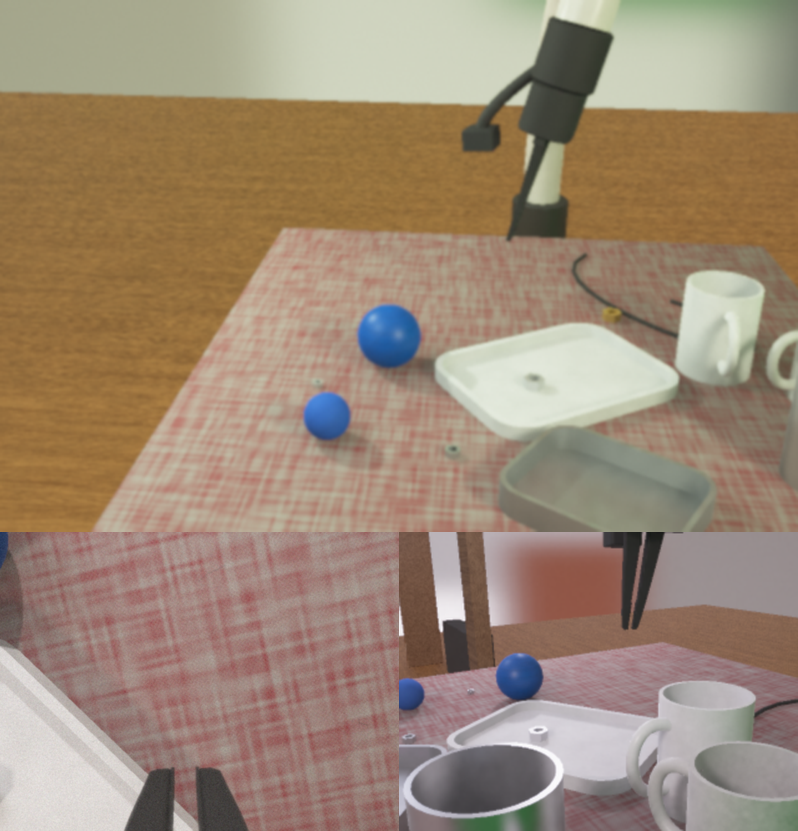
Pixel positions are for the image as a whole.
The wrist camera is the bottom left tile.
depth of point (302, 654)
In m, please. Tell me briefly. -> About 0.205 meters from the camera.
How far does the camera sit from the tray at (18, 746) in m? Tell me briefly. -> 0.207 meters from the camera.
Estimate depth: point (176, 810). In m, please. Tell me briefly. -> 0.203 meters.
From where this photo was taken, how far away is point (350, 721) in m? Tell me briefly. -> Depth: 0.208 meters.
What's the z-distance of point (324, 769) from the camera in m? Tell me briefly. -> Maybe 0.211 meters.
